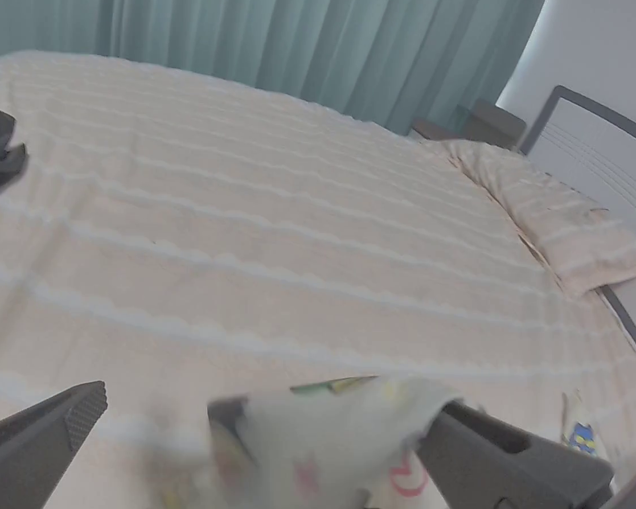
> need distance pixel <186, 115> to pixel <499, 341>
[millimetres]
About 613 millimetres.
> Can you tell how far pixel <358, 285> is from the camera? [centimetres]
About 31 centimetres.
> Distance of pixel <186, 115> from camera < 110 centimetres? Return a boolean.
True
